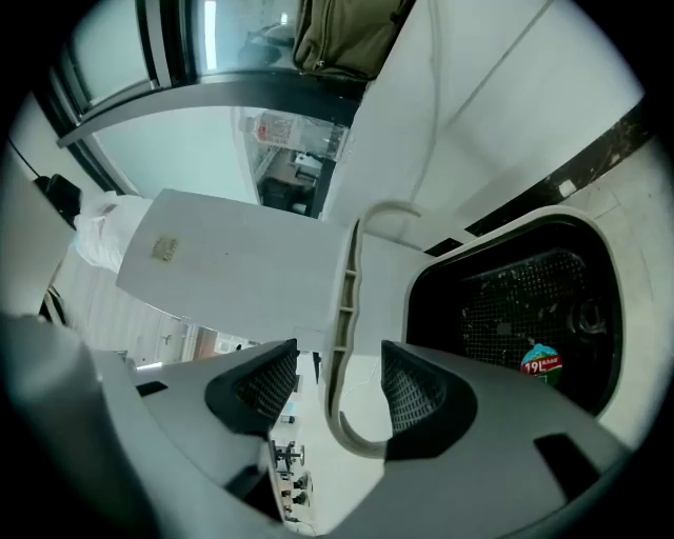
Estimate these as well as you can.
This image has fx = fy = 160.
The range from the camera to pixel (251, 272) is 27.4 centimetres.
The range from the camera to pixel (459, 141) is 14.8 centimetres.
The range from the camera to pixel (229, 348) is 272.7 centimetres.
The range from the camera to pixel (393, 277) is 35.2 centimetres.
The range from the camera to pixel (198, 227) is 26.6 centimetres.
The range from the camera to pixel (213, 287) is 24.5 centimetres.
